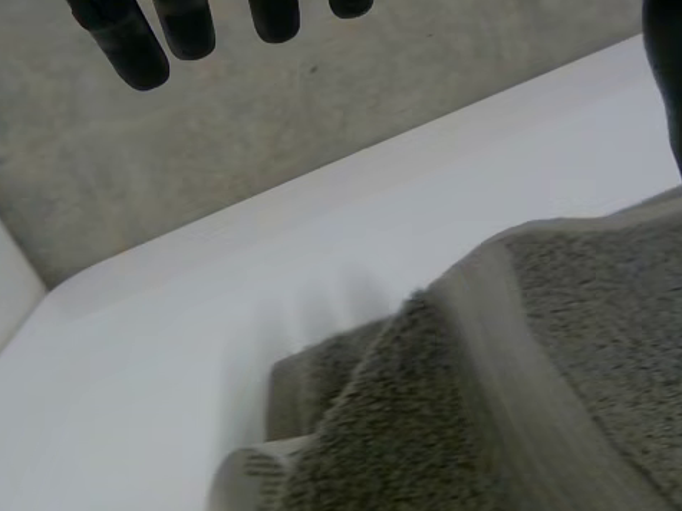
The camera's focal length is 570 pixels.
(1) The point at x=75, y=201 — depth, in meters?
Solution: about 0.601 m
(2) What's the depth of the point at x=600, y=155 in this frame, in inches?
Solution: about 15.2 in
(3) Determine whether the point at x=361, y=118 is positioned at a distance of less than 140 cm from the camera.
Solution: yes
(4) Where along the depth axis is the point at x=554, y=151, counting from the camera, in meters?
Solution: about 0.424 m
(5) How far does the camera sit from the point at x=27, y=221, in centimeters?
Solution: about 60.0 cm
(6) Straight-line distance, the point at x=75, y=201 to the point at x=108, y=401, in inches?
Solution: about 12.7 in
